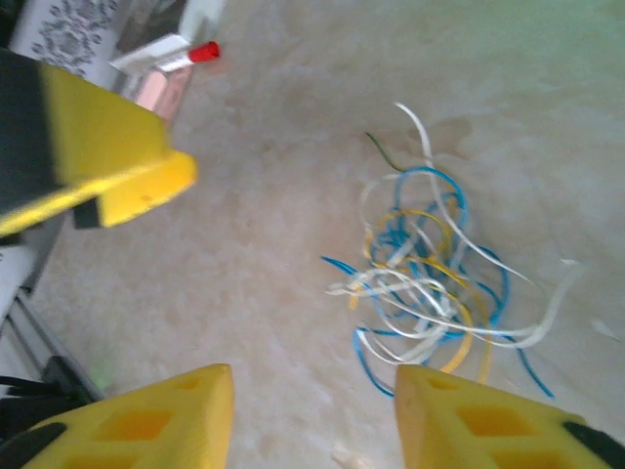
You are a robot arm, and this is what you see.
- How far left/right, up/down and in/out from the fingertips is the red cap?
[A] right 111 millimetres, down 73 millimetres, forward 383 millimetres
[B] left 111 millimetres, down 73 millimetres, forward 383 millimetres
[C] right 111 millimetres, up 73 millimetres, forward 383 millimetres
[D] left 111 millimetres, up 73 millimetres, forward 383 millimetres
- D
